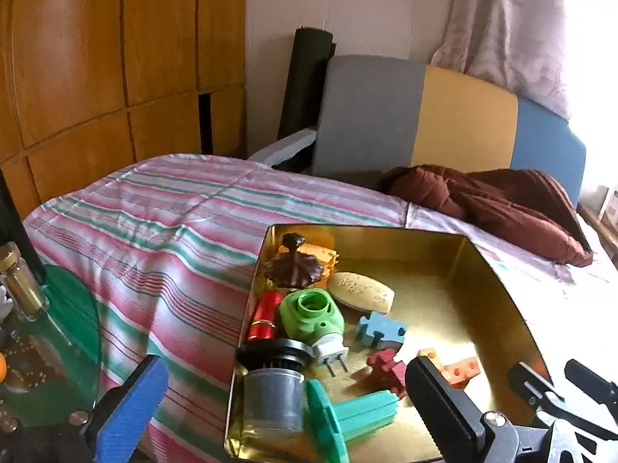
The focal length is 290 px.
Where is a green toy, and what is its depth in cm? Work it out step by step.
Pixel: (310, 313)
Edges: (282, 325), (337, 306)
Apparent size = √((337 - 282)² + (325 - 306)²) = 58 px
Physical size ≈ 5.2 cm
Distance from the camera = focal length · physical size / apparent size = 290 · 5.2 / 58 = 26.0 cm
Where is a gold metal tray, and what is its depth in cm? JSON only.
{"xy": [451, 301], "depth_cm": 31.7}
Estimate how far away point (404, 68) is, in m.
0.785
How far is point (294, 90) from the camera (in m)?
1.040
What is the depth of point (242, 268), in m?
0.369
